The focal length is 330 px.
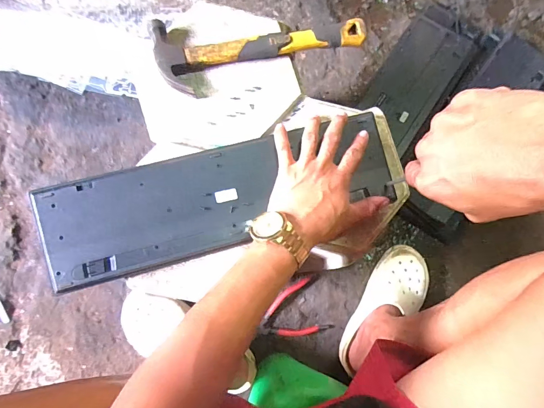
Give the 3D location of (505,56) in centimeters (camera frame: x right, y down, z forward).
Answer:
(49.5, -31.2, 70.8)

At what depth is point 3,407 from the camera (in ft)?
1.049

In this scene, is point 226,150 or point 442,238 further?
point 442,238

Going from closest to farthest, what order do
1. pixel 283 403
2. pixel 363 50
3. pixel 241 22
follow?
pixel 241 22, pixel 283 403, pixel 363 50

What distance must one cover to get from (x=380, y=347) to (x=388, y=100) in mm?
474

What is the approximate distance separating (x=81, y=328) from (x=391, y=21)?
35.38 inches

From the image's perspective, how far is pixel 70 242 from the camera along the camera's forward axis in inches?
14.99

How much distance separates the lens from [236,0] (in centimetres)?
71.9

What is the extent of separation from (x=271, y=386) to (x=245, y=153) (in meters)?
0.380

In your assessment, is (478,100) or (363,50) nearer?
(478,100)

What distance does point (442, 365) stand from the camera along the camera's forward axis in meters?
0.376

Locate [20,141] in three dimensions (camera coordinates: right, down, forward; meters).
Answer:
(-0.488, -0.122, 0.648)

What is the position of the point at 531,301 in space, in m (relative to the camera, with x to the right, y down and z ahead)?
(0.243, 0.091, 0.313)

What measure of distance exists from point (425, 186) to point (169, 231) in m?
0.283

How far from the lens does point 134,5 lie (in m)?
0.691

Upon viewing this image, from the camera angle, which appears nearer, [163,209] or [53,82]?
[163,209]

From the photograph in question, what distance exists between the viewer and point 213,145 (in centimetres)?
43.7

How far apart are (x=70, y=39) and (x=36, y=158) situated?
25.2cm

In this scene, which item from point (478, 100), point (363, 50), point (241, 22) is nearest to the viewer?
point (478, 100)

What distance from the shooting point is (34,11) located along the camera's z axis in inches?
26.52

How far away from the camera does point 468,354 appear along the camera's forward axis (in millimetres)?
351

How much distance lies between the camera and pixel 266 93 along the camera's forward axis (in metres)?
0.448

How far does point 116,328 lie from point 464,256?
2.300ft
